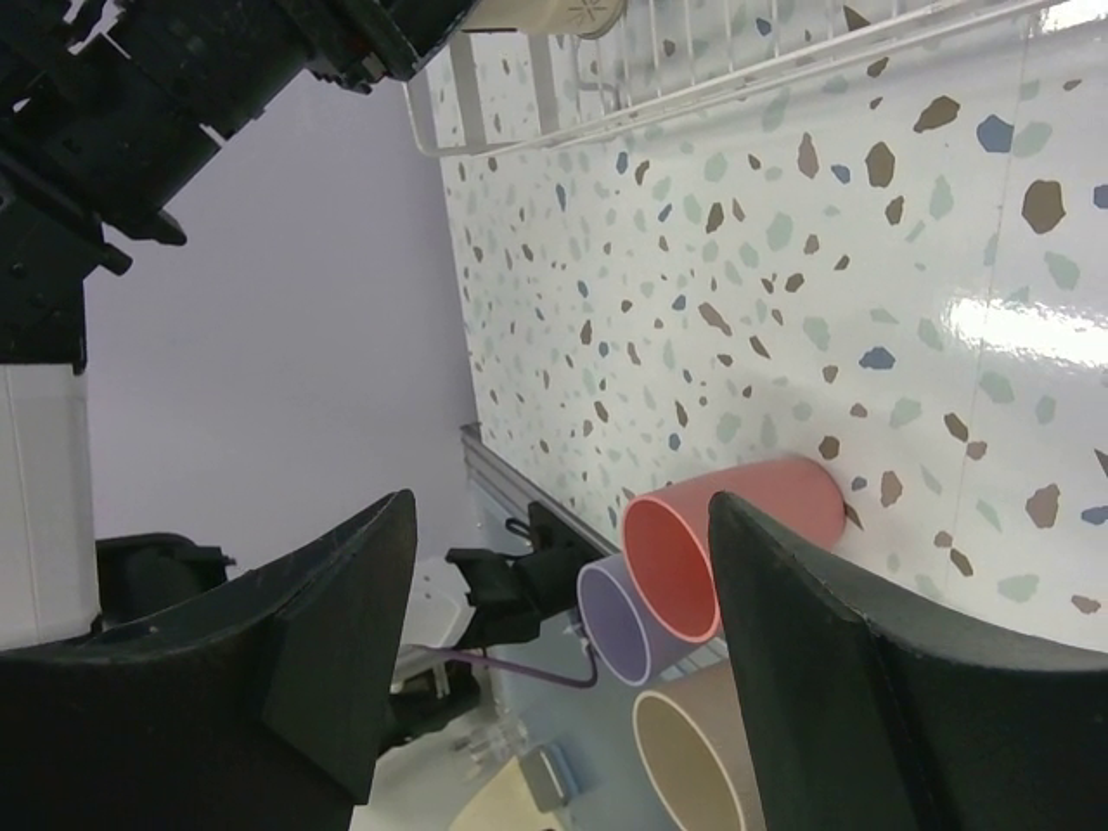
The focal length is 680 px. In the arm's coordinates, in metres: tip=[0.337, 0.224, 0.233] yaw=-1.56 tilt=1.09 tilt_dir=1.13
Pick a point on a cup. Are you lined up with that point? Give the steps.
Cup: at (651, 650)
Where the gripper would land if it went straight down: (1084, 334)
Error right in the image ≈ -0.114 m
Error up in the image ≈ -0.209 m
Image right, in the arm's axes = (cos(yaw), sin(yaw)) = (cos(-1.56), sin(-1.56)) = (0.011, -1.000)
Image up, in the arm's axes = (-sin(yaw), cos(yaw)) = (1.000, 0.011)
Move = error right * image right + error up * image up = -0.114 * (0.011, -1.000) + (-0.209) * (1.000, 0.011) = (-0.210, 0.112) m
Target = tip + move = (0.337, 0.224) + (-0.210, 0.112) = (0.127, 0.336) m
Length of the move = sqrt((-0.210)^2 + 0.112^2) = 0.238 m
Lined up (within 0.02 m)? 0.238 >= 0.02, so no
